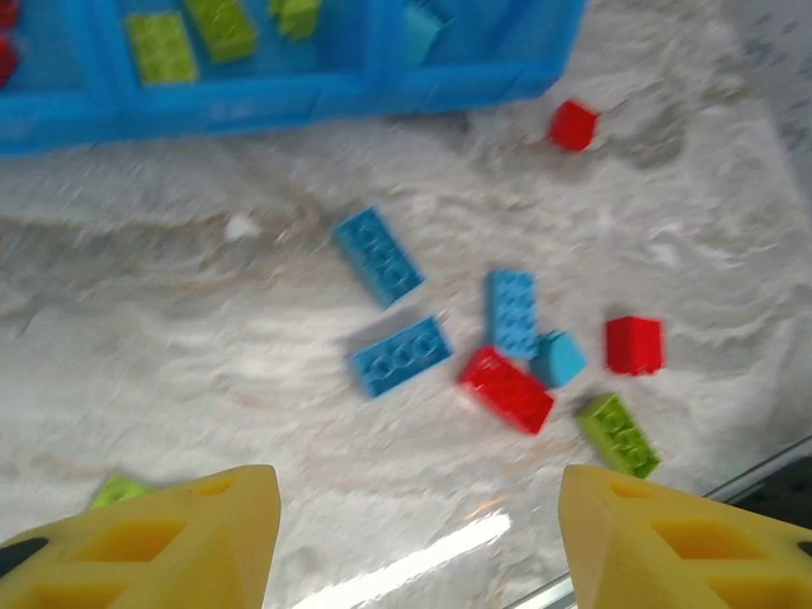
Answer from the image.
> When handing tools across in bottom-to-top image order, which of the longer lime brick at [226, 28] or the small lime brick at [119, 487] passes over first? Format: JSON
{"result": "the small lime brick"}
> If this photo were flipped horizontally, which side would the small lime brick at [119, 487] be on, left or right? Format: JSON
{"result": "right"}
> Is the small lime brick at [119, 487] lost if only the left half of the frame is kept? Format: JSON
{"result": "no"}
> Suppose something hits the green brick at [624, 449] on the side next to the longer lime brick at [226, 28]. Does the green brick at [624, 449] move left or right in the image? Format: JSON
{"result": "right"}
> From which side should air be blown at the longer lime brick at [226, 28] to move it away from the photo's middle, left or right? Format: JSON
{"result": "right"}
> If your eyes travel down the frame, which of the longer lime brick at [226, 28] or the green brick at [624, 449] is the final one they meet? Format: JSON
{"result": "the green brick"}
